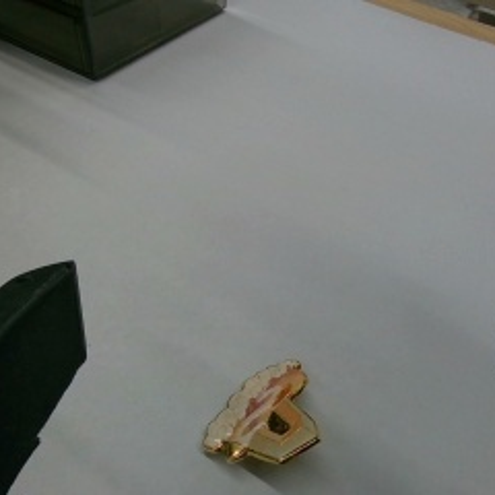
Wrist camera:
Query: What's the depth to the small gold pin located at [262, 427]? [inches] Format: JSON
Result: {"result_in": 5.0}
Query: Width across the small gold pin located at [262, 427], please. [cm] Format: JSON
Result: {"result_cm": 2.8}
